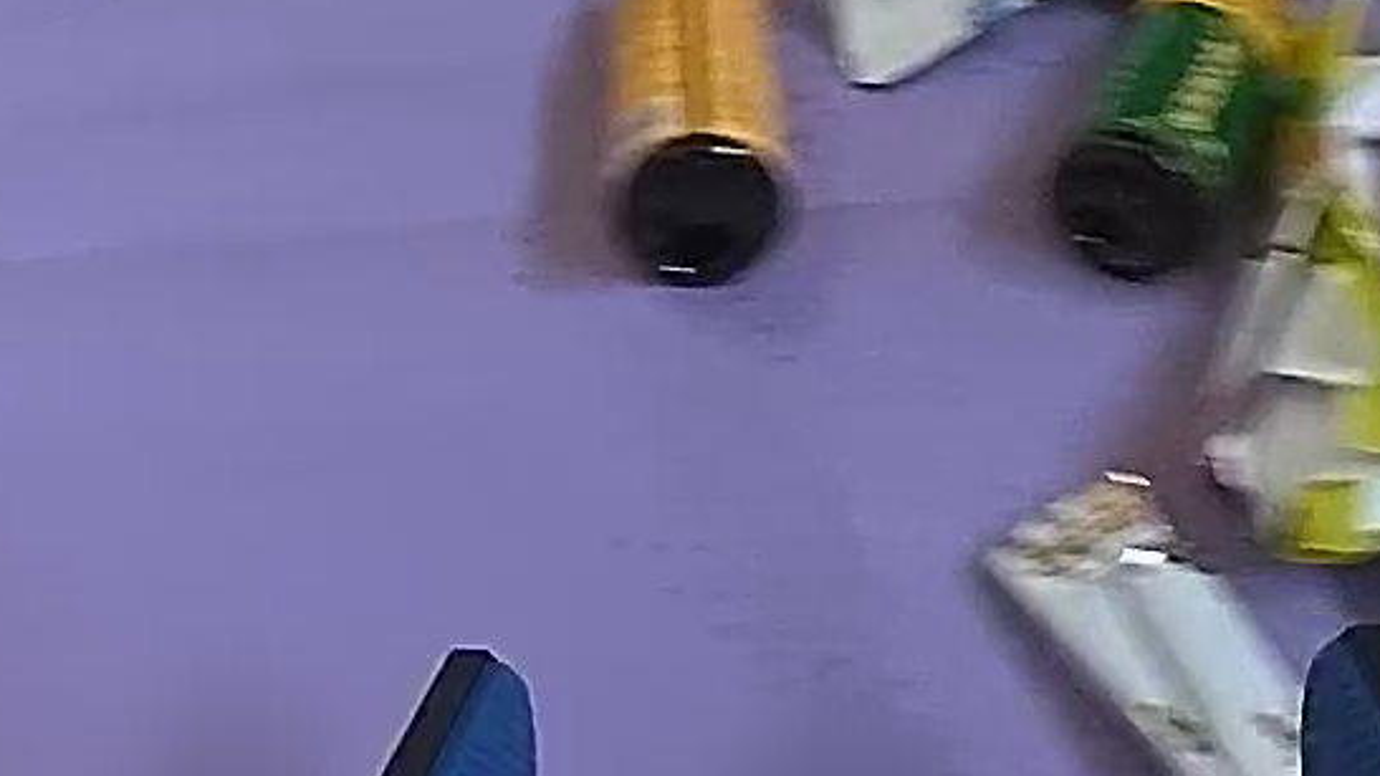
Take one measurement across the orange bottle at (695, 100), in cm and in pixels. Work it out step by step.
True span: about 2.5 cm
Edge pixels: (605, 107), (784, 94)
Span in pixels = sqrt((784 - 605)^2 + (107 - 94)^2) = 179 px
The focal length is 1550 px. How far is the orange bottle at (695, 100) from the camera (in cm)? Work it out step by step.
Distance = focal length * true span / span in pixels = 1550 * 2.5 / 179 = 21.6 cm
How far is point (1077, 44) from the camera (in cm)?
24.6
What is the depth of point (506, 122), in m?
0.235
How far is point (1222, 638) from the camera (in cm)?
16.0
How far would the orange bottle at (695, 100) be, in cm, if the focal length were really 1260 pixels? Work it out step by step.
Distance = focal length * true span / span in pixels = 1260 * 2.5 / 179 = 17.6 cm
